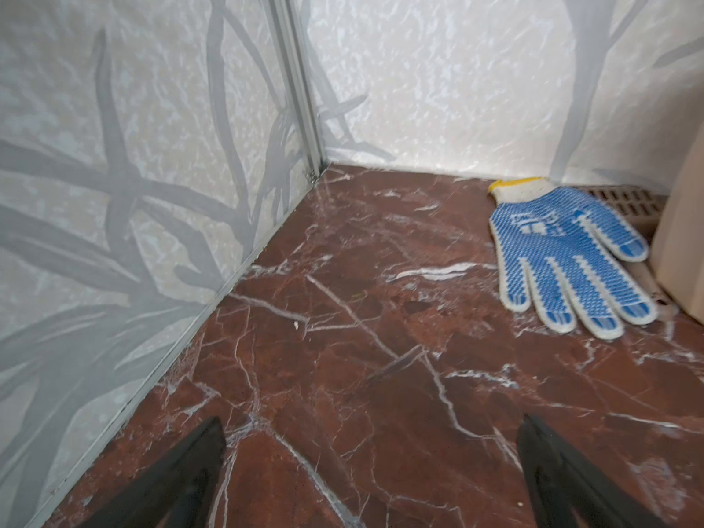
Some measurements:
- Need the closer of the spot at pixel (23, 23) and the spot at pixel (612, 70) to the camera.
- the spot at pixel (23, 23)
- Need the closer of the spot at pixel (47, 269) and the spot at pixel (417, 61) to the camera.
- the spot at pixel (47, 269)
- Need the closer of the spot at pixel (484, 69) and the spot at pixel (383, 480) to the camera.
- the spot at pixel (383, 480)
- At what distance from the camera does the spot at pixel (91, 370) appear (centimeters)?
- 29.1 centimeters
